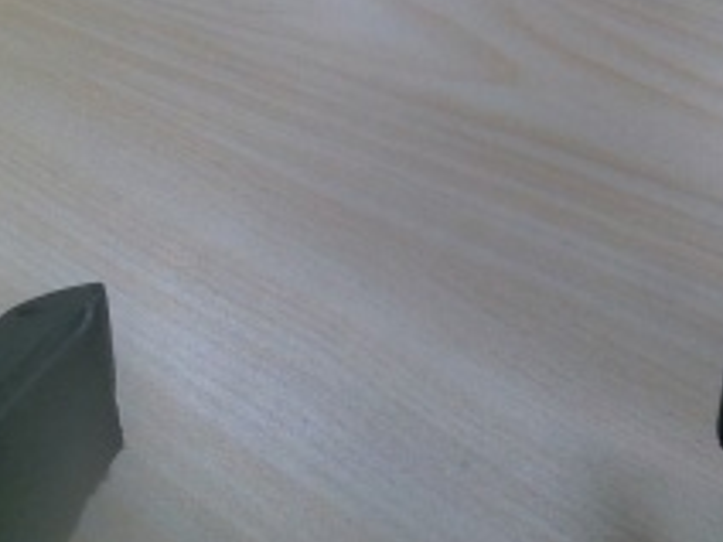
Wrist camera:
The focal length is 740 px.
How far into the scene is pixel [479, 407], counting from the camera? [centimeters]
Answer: 13 centimeters
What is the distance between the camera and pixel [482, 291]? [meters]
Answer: 0.14 meters
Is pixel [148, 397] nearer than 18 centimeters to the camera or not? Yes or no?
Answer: Yes
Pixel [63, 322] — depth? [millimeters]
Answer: 85 millimeters
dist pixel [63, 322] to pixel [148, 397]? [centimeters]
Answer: 5 centimeters
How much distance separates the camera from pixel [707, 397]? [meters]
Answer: 0.13 meters
